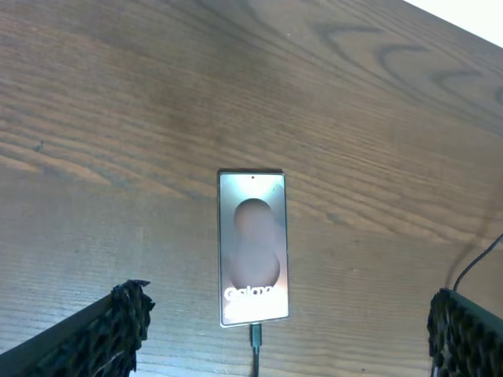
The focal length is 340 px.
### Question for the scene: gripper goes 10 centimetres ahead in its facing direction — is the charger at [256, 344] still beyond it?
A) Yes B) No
A

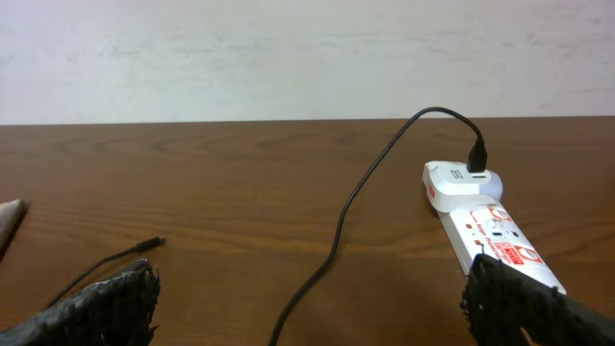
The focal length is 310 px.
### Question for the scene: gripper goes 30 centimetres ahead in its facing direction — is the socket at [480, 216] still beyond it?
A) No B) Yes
A

